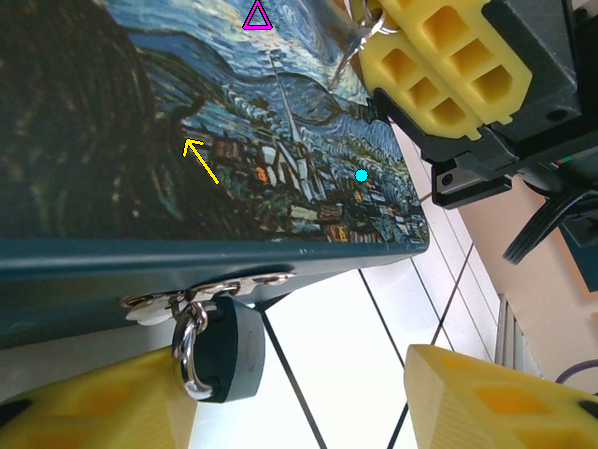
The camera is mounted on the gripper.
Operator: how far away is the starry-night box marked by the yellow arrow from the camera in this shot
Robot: I'd estimate 5.1 centimetres.
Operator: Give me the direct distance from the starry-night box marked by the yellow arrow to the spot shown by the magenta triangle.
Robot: Estimated: 4.8 centimetres.
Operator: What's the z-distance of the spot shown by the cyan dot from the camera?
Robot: Depth: 9.4 centimetres.
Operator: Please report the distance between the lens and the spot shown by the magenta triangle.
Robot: The depth is 8.3 centimetres.
